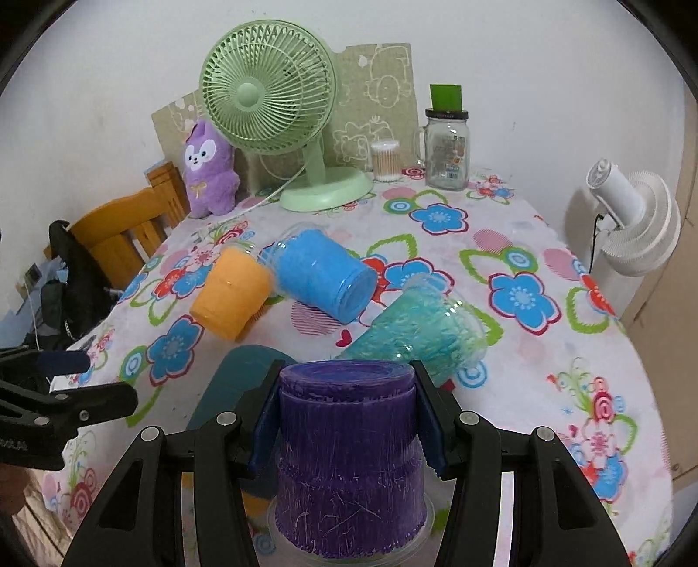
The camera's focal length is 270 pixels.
**need distance the worktop located at (545, 393) to the point at (516, 225)
(in centimetres) Roughly is fine.**
The real-world distance between the worktop located at (545, 393) and the point at (516, 225) is approximately 25 centimeters.

**need distance the point at (471, 511) to the point at (486, 108)
(in centimetres) Roughly is fine.**
The real-world distance between the point at (471, 511) and the point at (486, 108) is approximately 64 centimeters.

**need distance the point at (319, 411) to the point at (544, 256)
(in centimetres) Roughly is fine.**
The real-world distance between the point at (319, 411) and the point at (544, 256) is approximately 33 centimeters.

**need distance the point at (170, 117) to the point at (432, 163)
(in centimetres) Roughly is fine.**
The real-world distance between the point at (170, 117) and the point at (432, 163) is approximately 59 centimeters.

**Which is nearer to the camera, would you say: the point at (319, 411) or the worktop located at (545, 393)?**
In the comparison between the point at (319, 411) and the worktop located at (545, 393), the closer to the camera is the point at (319, 411).

**Is the point at (432, 163) less than 25 centimeters out from the lens?**
No.

**What's the distance from my viewpoint to the point at (486, 108) (centimetres)? Roughly is fine.**
Along the camera's viewing axis, the point at (486, 108) is 40 centimeters out.

**From where the camera is, is the point at (516, 225) the more distant one compared to the point at (471, 511)?**
Yes.

